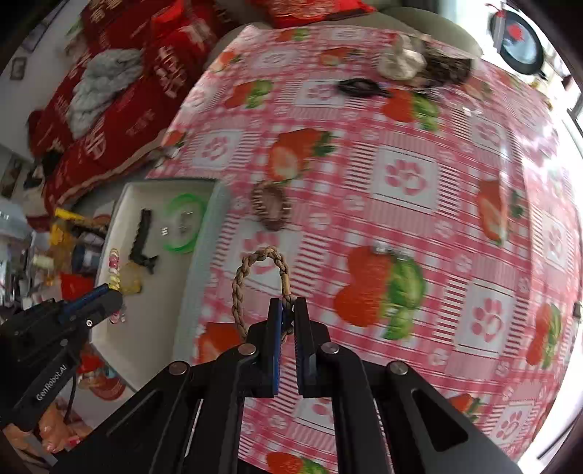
If I drew a straight line from pixel (147, 231) to pixel (255, 356), how long would it be? (Unit: cm)
around 29.2 centimetres
If I drew a straight line from pixel (189, 405) to pixel (177, 159), how long would it be? (Unit: cm)
around 35.8 centimetres
If I drew a straight line from pixel (325, 357) to pixel (249, 248), how long would it be? (Unit: cm)
around 18.0 centimetres
